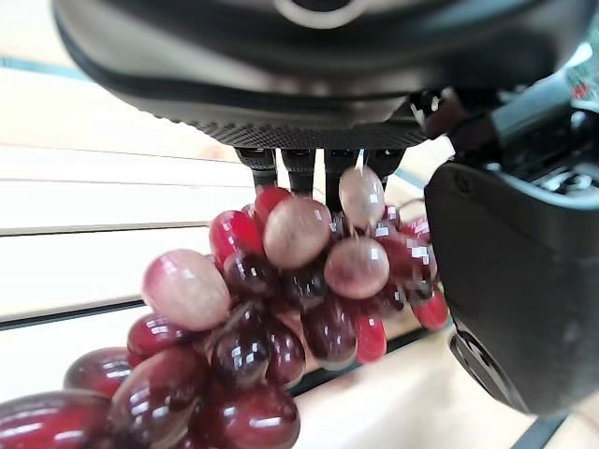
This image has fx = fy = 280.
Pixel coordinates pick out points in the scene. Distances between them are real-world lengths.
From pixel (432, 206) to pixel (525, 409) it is 5.9 centimetres.
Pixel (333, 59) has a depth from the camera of 4.6 centimetres.
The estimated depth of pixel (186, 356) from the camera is 7.6 centimetres.
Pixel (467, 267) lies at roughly 6.4 centimetres from the camera.
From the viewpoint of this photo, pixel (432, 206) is 6.6 centimetres away.
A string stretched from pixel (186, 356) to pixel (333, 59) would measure 7.7 centimetres.
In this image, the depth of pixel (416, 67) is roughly 4.6 centimetres.
